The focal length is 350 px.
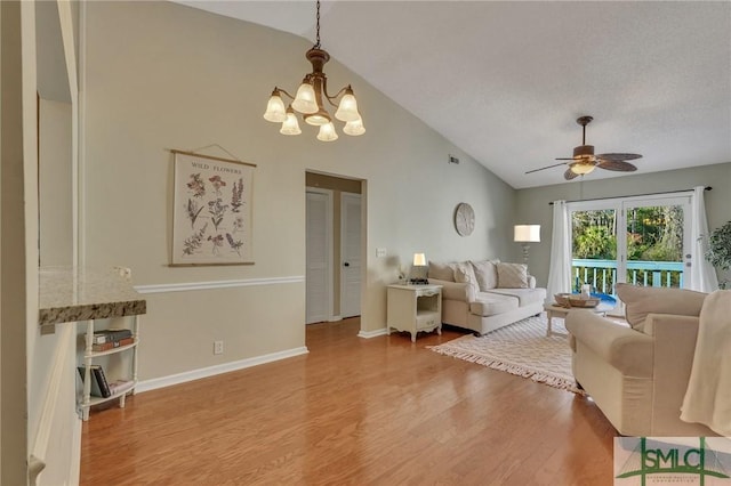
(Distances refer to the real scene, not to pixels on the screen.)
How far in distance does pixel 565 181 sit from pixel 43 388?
292 inches

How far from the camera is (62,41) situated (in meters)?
1.39

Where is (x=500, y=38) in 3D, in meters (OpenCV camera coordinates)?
(1.27, -1.93, 3.28)

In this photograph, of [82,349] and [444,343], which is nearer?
[82,349]

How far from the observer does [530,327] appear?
497 centimetres

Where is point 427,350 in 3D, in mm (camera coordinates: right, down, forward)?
(712, 1234, 3984)

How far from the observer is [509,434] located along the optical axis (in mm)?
2238

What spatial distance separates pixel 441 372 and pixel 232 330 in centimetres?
203

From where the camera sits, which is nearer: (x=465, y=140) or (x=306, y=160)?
(x=306, y=160)

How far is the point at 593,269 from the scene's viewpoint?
20.5ft

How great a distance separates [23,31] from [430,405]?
2.80 m

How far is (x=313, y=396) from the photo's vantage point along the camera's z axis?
9.05 feet

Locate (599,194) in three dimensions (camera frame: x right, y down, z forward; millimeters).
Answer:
(4096, -851, 6109)

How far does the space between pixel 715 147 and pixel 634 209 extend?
1384mm

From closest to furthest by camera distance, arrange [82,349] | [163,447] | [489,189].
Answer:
[163,447] → [82,349] → [489,189]

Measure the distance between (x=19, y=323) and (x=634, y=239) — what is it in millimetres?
7200

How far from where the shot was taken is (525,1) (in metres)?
2.86

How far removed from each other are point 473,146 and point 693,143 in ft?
9.17

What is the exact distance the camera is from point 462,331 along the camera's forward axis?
16.1 feet

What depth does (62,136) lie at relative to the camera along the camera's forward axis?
1.89 meters

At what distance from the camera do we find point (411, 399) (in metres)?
2.71

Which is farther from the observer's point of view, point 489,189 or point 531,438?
point 489,189

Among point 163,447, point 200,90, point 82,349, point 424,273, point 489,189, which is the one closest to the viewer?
point 163,447
